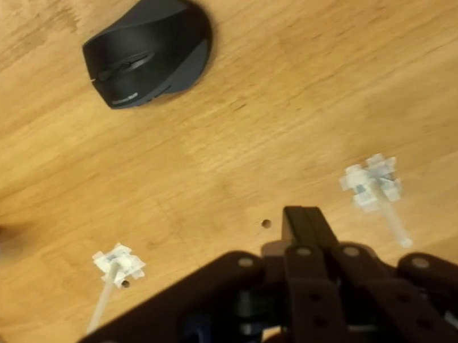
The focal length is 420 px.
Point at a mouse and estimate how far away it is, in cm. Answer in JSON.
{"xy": [152, 46], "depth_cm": 29.9}
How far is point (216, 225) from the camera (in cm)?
39.1
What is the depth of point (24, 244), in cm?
41.9
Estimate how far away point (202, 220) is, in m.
0.391
